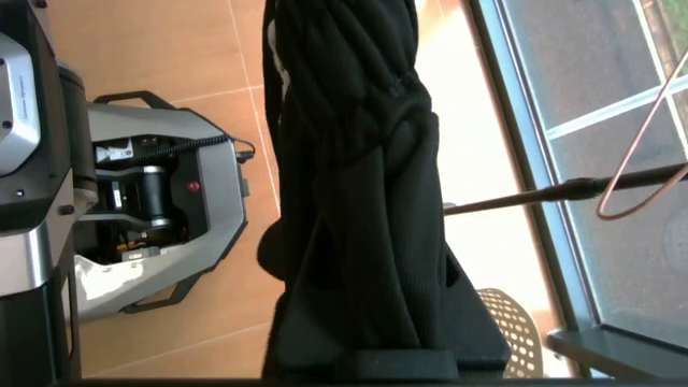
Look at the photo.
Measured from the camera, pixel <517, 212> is 134.0 centimetres away.
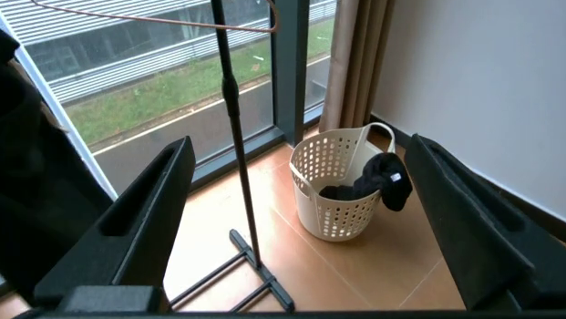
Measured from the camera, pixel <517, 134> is 122.2 centimetres away.
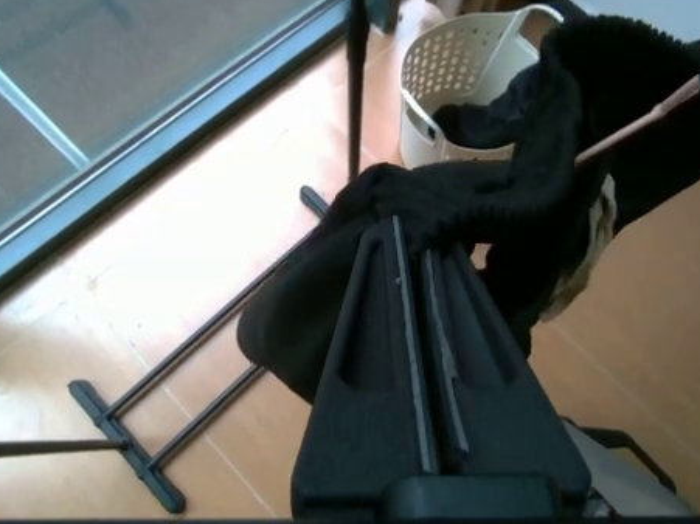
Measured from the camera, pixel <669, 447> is 120.8 centimetres away.
